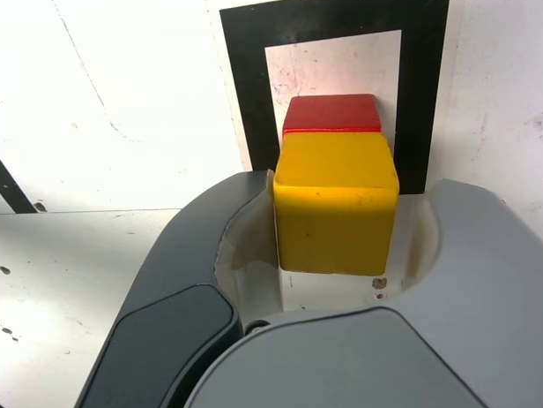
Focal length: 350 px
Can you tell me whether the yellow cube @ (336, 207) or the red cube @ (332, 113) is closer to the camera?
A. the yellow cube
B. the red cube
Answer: A. the yellow cube
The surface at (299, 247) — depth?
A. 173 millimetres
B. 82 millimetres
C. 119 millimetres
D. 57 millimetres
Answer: C. 119 millimetres
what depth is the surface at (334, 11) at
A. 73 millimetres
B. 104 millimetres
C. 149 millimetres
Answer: C. 149 millimetres
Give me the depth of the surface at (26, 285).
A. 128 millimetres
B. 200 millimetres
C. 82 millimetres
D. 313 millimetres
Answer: D. 313 millimetres
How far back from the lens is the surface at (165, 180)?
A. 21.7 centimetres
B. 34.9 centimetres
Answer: A. 21.7 centimetres
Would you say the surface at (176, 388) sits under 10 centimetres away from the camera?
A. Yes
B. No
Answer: A. Yes
